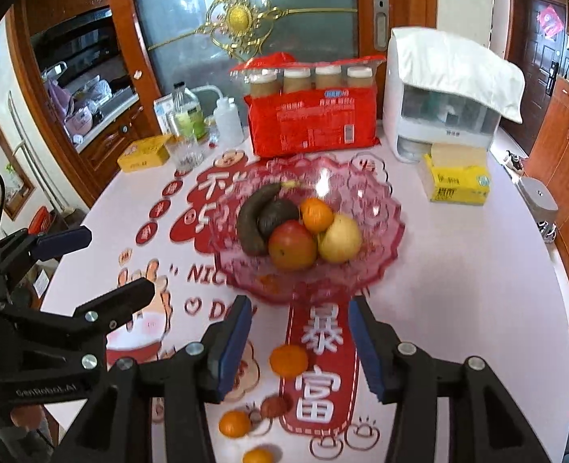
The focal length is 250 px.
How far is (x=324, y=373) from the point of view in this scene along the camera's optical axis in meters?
0.26

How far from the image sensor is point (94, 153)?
1109 millimetres

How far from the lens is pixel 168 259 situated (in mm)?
404

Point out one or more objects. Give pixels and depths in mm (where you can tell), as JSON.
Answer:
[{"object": "pink glass bowl", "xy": [391, 225]}, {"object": "small red fruit", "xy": [274, 406], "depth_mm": 223}, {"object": "yellow pear", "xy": [339, 237], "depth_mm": 309}]

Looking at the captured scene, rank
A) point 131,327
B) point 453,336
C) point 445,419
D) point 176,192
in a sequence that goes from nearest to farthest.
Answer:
point 445,419, point 453,336, point 131,327, point 176,192

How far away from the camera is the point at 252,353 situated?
0.29 m

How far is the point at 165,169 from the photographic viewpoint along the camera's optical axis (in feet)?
1.96

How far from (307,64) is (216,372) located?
1.713 ft

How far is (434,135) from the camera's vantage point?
1.278ft

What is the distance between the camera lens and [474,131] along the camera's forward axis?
0.36 metres

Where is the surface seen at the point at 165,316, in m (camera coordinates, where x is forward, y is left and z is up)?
(0.335, 0.186, -0.129)

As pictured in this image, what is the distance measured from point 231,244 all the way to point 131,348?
24.0 centimetres

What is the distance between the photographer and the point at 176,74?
58.0cm

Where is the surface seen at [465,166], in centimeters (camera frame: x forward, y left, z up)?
(36.4, -34.1, 12.8)

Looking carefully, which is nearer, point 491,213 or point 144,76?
point 491,213

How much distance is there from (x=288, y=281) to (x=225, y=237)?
4.49 inches

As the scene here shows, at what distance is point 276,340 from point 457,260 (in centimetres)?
30.6

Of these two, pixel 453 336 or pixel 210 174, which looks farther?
pixel 210 174
